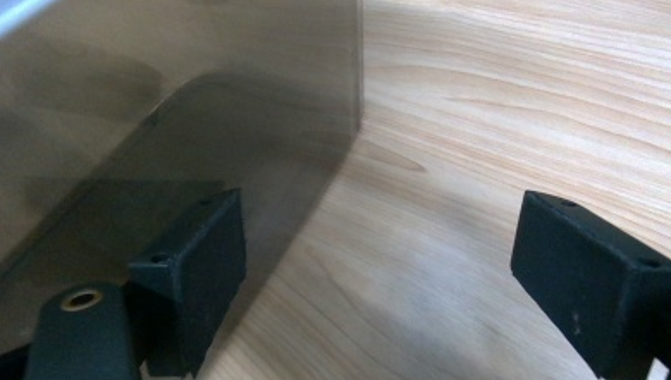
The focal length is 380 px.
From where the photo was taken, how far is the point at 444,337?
4.98 inches

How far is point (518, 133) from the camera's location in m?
0.171

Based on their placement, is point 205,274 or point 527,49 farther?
point 527,49

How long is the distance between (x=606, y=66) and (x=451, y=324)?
156 mm

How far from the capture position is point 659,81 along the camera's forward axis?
174mm

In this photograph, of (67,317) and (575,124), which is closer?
(67,317)

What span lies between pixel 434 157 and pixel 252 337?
109 mm

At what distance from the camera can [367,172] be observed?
17.3cm

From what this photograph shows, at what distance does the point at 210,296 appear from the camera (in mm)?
78

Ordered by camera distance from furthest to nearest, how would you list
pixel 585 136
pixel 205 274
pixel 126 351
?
pixel 585 136
pixel 205 274
pixel 126 351

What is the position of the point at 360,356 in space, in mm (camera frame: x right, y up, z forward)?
(9, -58, 128)

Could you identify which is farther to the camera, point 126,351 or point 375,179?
point 375,179

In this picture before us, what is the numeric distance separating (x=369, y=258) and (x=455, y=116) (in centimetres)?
8.6

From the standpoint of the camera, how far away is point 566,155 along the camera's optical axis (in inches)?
6.29

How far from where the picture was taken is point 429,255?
145 millimetres

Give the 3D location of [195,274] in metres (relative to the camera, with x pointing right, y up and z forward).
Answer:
(-0.027, -0.016, 0.071)

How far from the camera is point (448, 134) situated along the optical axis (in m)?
0.177

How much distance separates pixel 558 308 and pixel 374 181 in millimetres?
98

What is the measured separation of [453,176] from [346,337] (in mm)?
82

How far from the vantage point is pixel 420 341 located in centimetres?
12.7

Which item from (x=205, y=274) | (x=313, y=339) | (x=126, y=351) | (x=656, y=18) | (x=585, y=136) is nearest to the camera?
(x=126, y=351)

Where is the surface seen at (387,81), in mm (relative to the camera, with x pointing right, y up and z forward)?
(29, 60, 206)

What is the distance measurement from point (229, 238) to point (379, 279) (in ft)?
0.235
